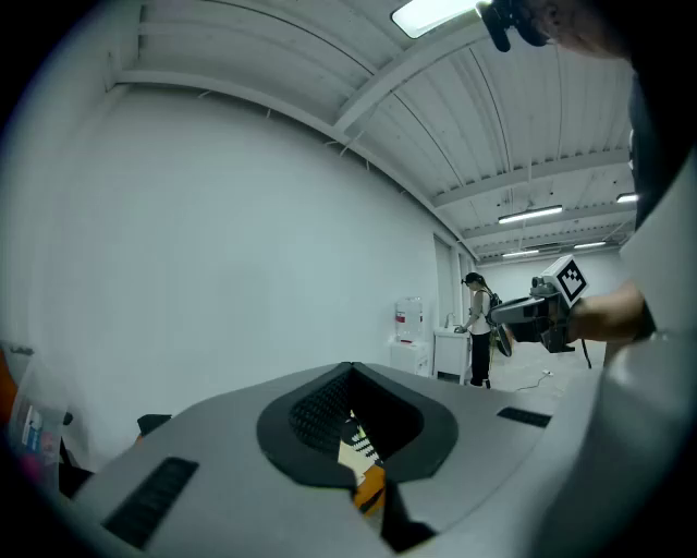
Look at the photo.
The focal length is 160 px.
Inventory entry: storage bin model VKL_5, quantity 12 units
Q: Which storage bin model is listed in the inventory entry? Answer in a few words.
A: VKL_5
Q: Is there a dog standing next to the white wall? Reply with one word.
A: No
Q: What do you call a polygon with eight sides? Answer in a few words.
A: An octagon
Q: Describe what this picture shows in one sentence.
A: A fisheye view from a hand-held gripper shows a large white room with a plain wall, ceiling lights, a person standing at a white counter in the background, and someone close by holding a device with a black-and-white square marker.
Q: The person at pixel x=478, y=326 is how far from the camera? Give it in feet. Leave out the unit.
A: 6.2
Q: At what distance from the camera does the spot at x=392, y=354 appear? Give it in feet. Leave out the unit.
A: 5.1
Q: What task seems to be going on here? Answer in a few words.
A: Handling objects with hand-held grippers
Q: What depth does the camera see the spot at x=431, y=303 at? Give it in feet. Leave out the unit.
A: 7.6
